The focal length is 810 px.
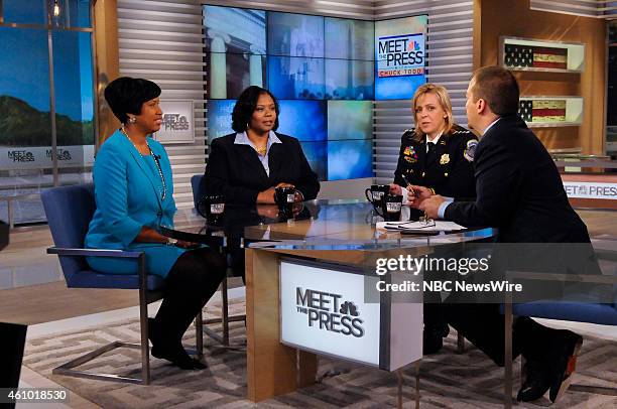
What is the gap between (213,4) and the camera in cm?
848

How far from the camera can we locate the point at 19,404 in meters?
3.27

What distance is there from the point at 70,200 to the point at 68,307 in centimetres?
182

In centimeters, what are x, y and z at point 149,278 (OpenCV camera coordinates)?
(-67, 31, 344)

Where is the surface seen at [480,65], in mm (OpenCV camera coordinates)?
(1904, -1535, 9000)

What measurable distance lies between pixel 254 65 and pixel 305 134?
1.11 m

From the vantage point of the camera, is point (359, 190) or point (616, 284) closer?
point (616, 284)

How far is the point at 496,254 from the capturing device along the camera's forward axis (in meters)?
3.01

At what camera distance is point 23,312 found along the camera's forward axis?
16.6 ft

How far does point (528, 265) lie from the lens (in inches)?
116

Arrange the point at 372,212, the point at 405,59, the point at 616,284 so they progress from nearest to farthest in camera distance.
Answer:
the point at 616,284, the point at 372,212, the point at 405,59

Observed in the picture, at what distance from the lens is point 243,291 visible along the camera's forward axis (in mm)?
5473

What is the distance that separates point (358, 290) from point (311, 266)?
9.7 inches

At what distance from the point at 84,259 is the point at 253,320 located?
93cm

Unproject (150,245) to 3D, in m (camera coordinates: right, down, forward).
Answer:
(-0.69, 0.18, 3.57)

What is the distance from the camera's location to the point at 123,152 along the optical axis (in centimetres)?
357

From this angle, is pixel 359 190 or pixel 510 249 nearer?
pixel 510 249

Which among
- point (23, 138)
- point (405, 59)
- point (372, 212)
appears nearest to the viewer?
point (372, 212)

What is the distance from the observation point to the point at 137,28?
789 centimetres

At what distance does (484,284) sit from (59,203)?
181 cm

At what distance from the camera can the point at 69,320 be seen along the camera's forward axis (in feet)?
15.5

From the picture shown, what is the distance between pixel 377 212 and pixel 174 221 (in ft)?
2.88

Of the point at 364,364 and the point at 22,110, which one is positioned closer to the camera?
the point at 364,364
